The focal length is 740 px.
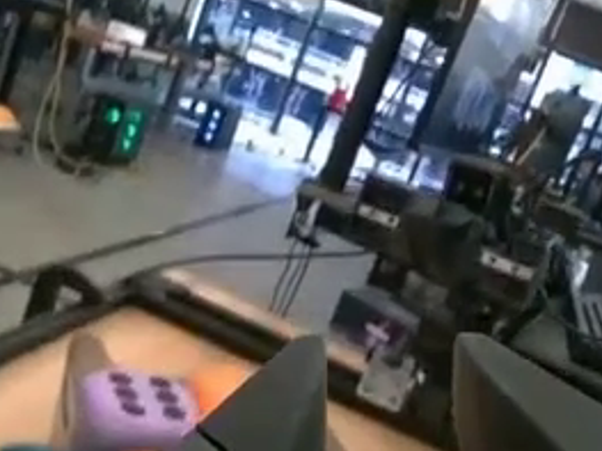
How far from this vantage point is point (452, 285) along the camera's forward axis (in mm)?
622

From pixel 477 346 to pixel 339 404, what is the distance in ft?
2.424

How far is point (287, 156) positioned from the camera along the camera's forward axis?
18.685 feet

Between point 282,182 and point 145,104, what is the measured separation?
4.023ft

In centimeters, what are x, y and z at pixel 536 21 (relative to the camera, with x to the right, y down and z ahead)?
(50.0, -43.1, 155.9)

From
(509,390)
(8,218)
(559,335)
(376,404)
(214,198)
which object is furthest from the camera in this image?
(214,198)

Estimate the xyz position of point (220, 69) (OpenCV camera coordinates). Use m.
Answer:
(-0.608, -1.186, 5.680)

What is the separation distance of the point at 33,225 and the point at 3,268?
0.604 metres

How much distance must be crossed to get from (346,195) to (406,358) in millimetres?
429

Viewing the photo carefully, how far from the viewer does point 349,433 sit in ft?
2.479

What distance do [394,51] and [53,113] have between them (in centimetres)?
401.6

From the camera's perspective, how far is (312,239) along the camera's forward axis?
4.394 ft

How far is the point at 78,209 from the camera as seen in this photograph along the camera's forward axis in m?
4.006

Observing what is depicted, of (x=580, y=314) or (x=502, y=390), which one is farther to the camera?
(x=580, y=314)

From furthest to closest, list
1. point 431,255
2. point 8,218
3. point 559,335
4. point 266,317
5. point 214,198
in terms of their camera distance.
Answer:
point 214,198 → point 8,218 → point 559,335 → point 266,317 → point 431,255

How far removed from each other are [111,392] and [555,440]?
17.91 inches

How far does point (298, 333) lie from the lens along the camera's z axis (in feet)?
3.207

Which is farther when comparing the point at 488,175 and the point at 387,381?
the point at 387,381

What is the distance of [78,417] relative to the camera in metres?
0.470

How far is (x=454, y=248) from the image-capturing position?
610 mm

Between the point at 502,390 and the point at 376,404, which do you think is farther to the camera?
the point at 376,404

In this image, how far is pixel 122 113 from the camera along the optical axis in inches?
201.97

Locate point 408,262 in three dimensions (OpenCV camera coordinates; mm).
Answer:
(91, 31, 627)
